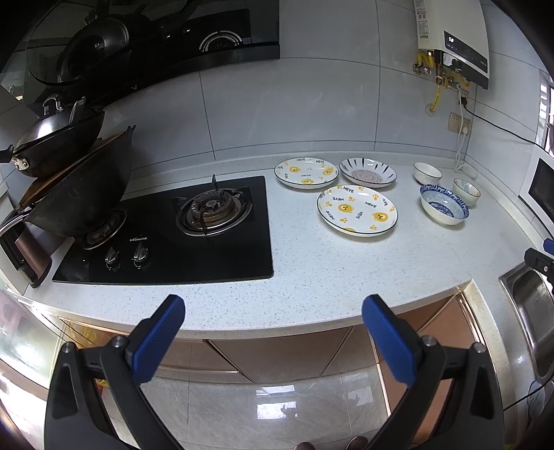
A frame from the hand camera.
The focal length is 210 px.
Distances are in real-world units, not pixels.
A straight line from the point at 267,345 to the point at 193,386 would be 84.3 cm long.
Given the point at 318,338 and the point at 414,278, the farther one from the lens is the point at 318,338.
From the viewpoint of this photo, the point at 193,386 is 84.4 cm away.
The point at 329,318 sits 31.2 cm from the camera.
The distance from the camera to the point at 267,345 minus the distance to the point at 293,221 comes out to -10.5 cm.
